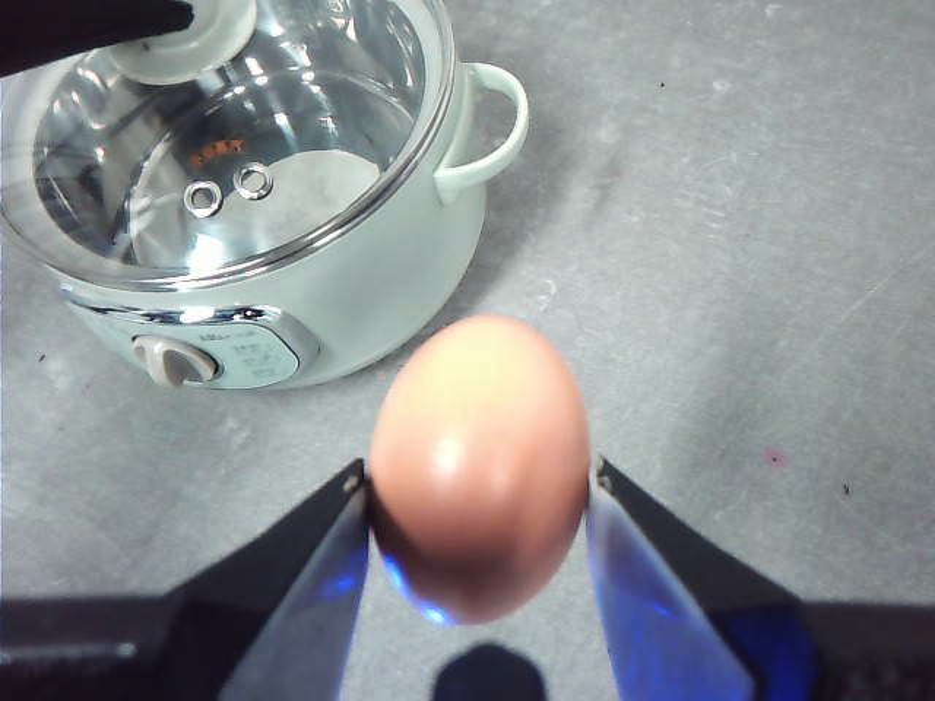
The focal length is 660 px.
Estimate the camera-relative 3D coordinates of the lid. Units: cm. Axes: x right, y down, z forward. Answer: (-22.0, -11.4, 40.0)
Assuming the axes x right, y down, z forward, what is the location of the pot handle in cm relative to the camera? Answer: (-1.2, -8.0, 31.1)
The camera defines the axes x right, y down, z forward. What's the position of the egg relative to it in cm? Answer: (0.1, 1.6, 10.6)
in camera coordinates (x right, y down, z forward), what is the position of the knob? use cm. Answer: (-14.6, 0.8, 31.7)
